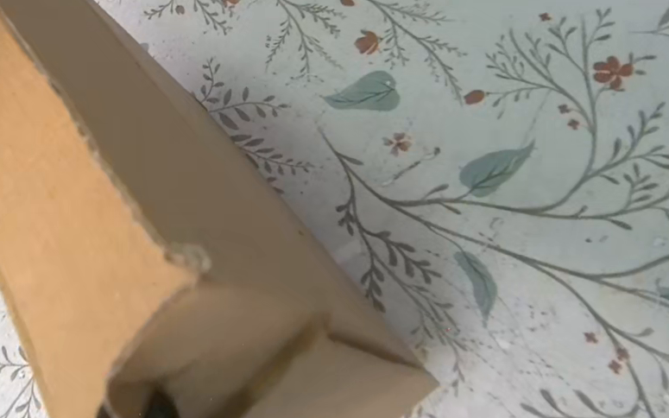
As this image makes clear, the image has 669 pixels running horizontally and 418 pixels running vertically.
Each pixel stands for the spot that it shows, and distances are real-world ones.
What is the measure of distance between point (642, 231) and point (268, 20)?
176 millimetres

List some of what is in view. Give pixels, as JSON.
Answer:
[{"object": "paper box", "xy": [58, 147]}]

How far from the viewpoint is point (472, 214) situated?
28.5 centimetres

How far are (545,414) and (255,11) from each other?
8.04 inches

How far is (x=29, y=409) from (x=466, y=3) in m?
0.288

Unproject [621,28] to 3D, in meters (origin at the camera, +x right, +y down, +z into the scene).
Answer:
(0.114, -0.074, 0.290)

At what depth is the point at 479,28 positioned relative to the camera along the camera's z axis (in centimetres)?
29.6

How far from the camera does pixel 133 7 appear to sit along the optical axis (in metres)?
0.319

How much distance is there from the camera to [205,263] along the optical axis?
79mm

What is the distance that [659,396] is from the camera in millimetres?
271

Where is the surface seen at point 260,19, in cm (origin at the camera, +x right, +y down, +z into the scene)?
(-3.9, -9.4, 30.9)

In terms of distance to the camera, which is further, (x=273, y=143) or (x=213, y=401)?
(x=273, y=143)

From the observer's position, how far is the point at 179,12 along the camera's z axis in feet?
1.031

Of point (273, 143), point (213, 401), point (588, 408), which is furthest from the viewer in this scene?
point (273, 143)

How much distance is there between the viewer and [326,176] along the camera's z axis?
0.293 metres

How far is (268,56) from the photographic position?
305mm

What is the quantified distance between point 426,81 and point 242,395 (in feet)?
0.724
